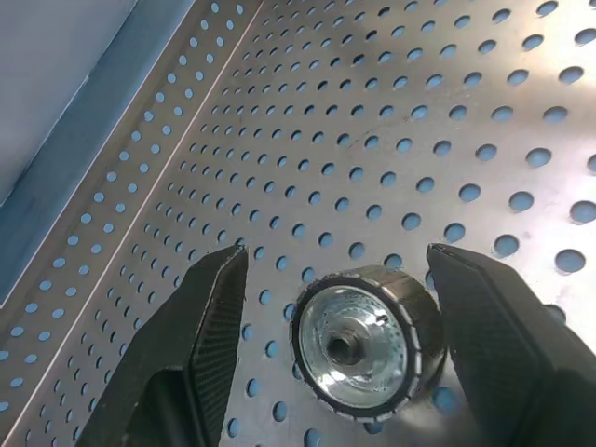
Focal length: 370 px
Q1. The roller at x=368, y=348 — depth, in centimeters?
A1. 9.3 centimeters

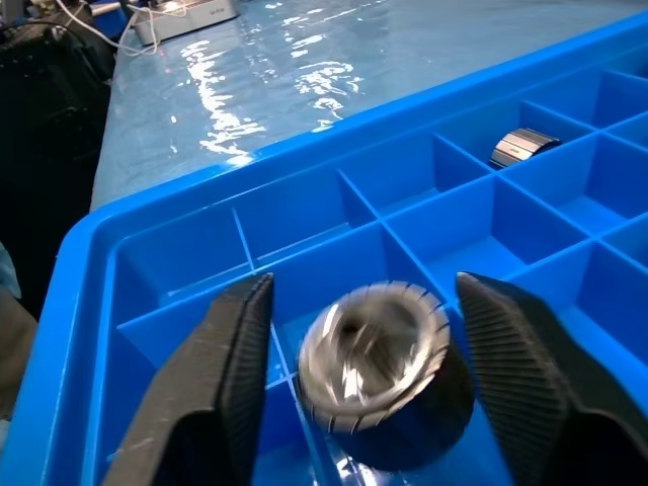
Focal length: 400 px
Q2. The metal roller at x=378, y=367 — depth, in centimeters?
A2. 9.0 centimeters

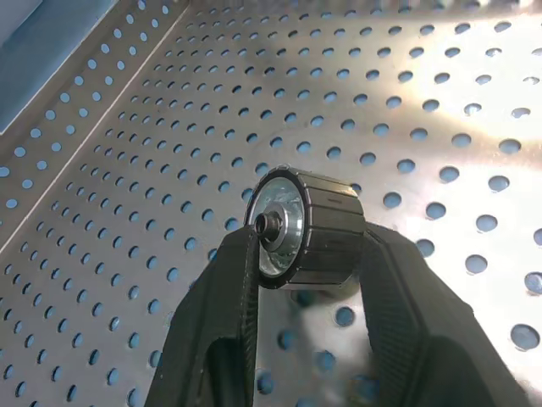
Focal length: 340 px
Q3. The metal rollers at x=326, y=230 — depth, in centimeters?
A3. 8.9 centimeters

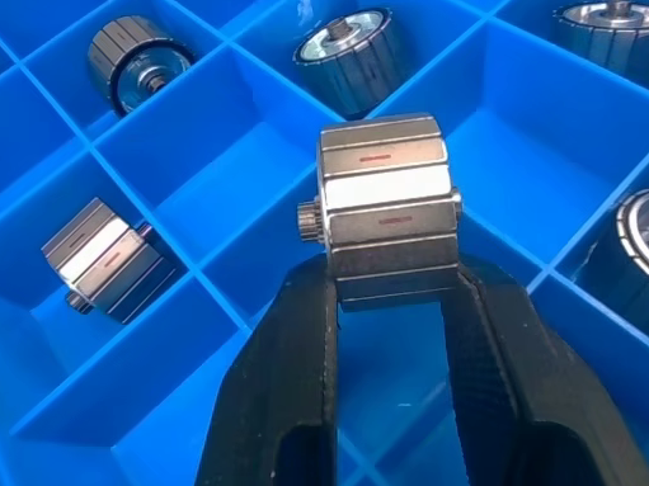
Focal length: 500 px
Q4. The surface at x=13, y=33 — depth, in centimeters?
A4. 19.3 centimeters

